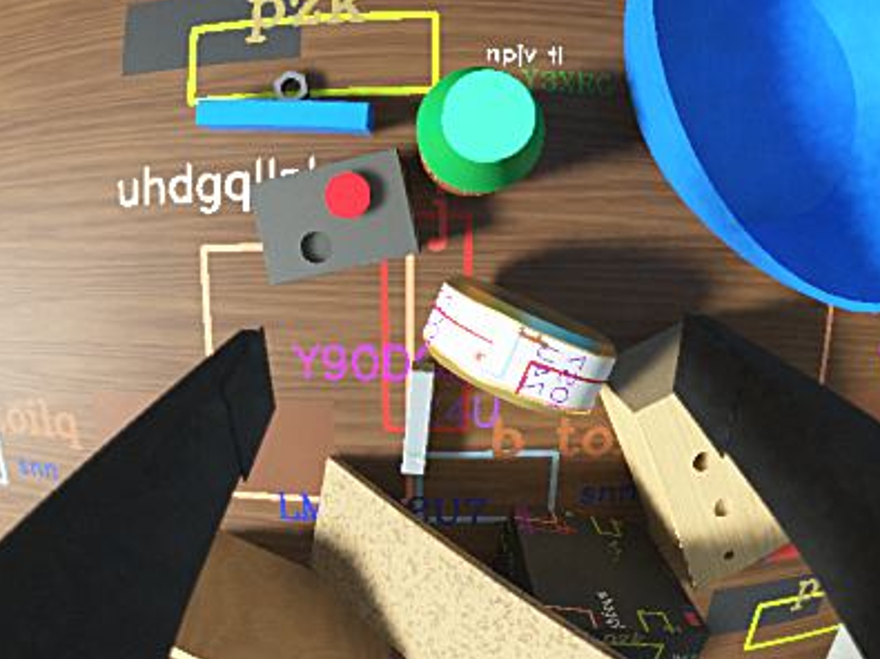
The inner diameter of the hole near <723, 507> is 1 cm.
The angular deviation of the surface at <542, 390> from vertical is 81 degrees.
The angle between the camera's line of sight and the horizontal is 78 degrees.
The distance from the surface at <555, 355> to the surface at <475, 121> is 9 cm.
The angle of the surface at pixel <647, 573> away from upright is 0 degrees.
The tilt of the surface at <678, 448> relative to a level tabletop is 0 degrees.
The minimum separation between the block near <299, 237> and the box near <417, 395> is 6 cm.
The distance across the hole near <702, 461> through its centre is 1 cm.
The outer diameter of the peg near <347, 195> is 2 cm.
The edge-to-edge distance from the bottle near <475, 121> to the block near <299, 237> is 1 cm.
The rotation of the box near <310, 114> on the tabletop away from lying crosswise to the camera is 5 degrees.
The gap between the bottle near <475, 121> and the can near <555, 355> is 4 cm.
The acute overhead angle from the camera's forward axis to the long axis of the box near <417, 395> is 9 degrees.
